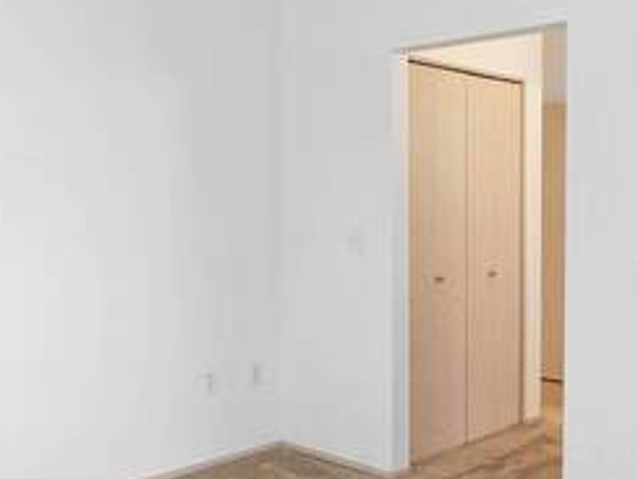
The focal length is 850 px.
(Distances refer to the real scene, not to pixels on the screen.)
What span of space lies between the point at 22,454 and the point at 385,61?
2417mm

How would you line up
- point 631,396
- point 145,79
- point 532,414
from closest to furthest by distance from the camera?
point 631,396 → point 145,79 → point 532,414

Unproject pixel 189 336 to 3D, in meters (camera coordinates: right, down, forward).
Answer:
(-0.64, 0.47, 4.22)

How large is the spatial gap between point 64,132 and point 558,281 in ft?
15.4

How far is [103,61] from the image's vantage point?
3.79 metres

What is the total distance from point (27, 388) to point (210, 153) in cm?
145

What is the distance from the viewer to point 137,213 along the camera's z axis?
396 centimetres

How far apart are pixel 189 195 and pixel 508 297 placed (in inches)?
81.3

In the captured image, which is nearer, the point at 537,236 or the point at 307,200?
the point at 307,200

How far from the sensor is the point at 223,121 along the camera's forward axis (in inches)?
171

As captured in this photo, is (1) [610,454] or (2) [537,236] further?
(2) [537,236]

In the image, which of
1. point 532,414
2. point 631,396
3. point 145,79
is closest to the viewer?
point 631,396

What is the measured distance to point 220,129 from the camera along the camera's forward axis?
4.33m

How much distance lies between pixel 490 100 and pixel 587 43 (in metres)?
1.48

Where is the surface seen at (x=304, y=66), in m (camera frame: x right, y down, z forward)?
(-0.08, -0.92, 4.48)

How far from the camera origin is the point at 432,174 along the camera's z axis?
4.49 m

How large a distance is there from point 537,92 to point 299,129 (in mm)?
1636

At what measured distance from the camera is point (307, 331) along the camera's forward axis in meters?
4.55

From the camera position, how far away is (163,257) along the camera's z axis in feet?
13.4

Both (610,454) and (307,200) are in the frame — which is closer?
(610,454)

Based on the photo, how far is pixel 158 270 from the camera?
406 cm

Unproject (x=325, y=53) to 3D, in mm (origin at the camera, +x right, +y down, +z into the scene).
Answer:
(30, -967, 4379)

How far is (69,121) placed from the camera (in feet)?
12.0
